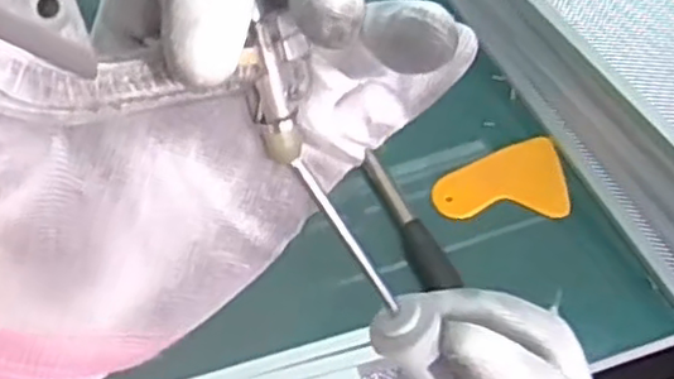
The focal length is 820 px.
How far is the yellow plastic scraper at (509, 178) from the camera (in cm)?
62.5
